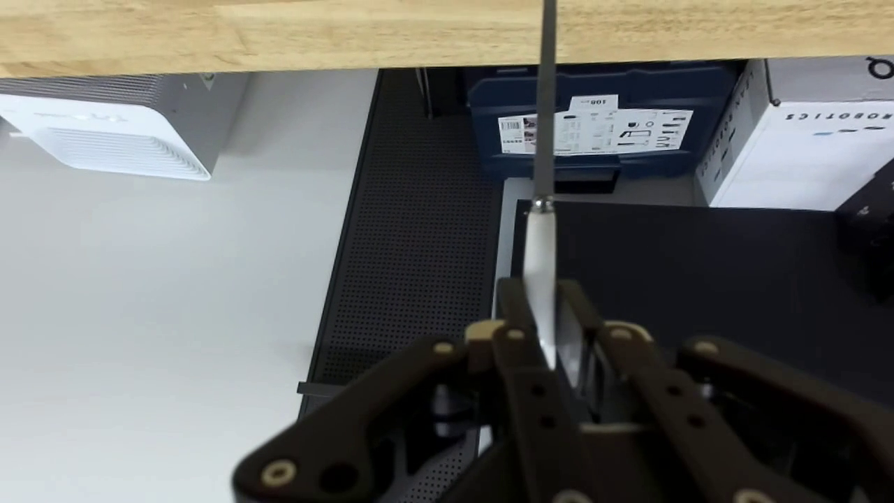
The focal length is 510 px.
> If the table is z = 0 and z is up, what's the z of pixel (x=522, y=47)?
Measured up from the table, pixel (x=522, y=47) is at 0.0cm.
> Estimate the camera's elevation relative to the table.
The lens's height over the table is 30.9cm.
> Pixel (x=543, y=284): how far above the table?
Measured up from the table, pixel (x=543, y=284) is at 25.7cm.
